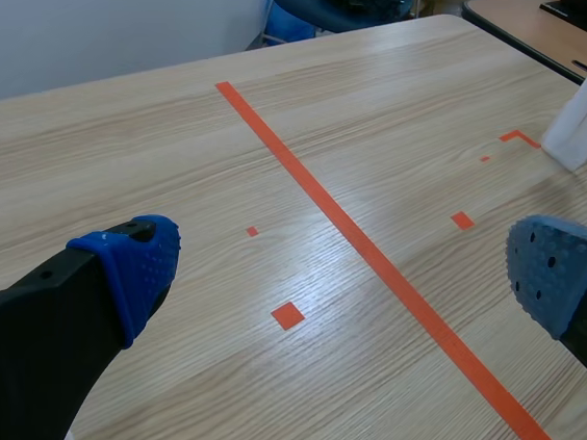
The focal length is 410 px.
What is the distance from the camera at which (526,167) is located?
48.9cm

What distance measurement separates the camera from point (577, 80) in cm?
65.9

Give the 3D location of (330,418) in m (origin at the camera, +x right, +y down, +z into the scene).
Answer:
(0.026, 0.138, 0.282)

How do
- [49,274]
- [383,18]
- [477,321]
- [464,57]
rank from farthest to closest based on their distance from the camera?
[383,18] → [464,57] → [477,321] → [49,274]

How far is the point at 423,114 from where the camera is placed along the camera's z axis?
538 millimetres

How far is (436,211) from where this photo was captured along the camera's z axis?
1.388ft

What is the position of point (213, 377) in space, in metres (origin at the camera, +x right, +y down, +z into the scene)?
(-0.056, 0.112, 0.293)

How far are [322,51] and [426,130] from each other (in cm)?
21.7

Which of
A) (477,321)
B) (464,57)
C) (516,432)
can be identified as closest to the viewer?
(516,432)

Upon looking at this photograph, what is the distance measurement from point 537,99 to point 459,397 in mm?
504

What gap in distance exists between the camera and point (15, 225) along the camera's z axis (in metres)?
0.359

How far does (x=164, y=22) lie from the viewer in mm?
1198

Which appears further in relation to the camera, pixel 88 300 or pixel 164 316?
pixel 164 316

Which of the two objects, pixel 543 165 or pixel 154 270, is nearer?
pixel 154 270

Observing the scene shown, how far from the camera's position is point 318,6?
4.790ft

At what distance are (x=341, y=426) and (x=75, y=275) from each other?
0.818 ft

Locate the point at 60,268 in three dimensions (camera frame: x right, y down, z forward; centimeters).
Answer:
(-4.5, 0.9, 8.1)

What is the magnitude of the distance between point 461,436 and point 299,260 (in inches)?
7.19

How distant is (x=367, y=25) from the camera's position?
1409 mm

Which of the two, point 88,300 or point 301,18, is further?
point 301,18

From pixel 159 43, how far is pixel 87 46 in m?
0.294

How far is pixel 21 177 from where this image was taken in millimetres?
395

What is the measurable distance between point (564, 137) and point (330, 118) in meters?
0.276
